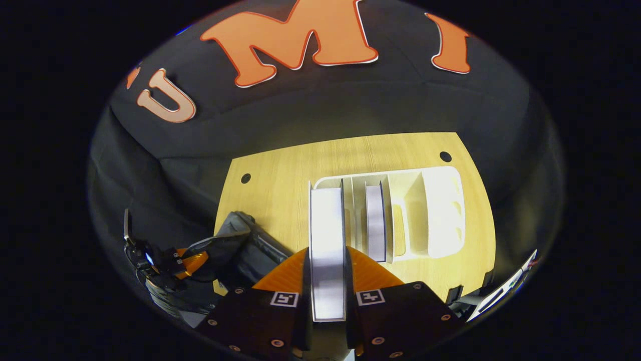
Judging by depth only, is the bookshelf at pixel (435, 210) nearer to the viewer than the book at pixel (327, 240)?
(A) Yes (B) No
(B)
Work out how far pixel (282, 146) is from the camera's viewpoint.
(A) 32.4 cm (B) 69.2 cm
(B)
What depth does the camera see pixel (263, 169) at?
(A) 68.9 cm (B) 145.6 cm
(A)
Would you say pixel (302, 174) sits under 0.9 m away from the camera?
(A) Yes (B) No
(A)
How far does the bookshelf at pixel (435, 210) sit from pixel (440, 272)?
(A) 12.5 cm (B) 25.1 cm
(B)
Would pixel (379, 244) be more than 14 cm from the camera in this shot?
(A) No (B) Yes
(B)
